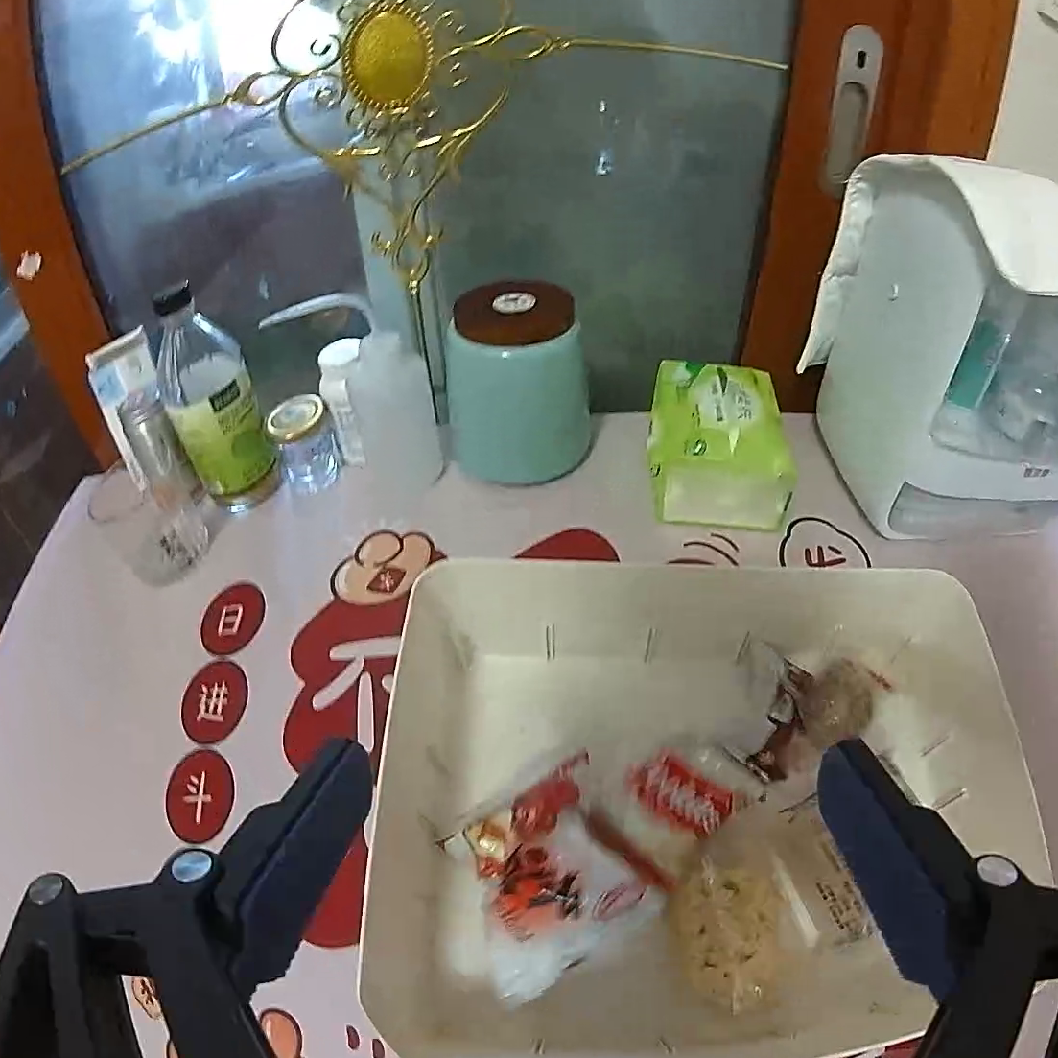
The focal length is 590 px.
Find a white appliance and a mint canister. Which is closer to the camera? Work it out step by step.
White appliance: at (929, 429), depth ≈ 33.6 cm
Mint canister: at (520, 411), depth ≈ 40.3 cm
Compare the depths: 33.6 < 40.3
Answer: white appliance
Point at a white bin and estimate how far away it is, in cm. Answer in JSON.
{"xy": [520, 659], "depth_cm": 36.1}
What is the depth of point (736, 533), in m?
0.435
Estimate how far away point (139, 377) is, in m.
0.390
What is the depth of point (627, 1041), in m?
0.229
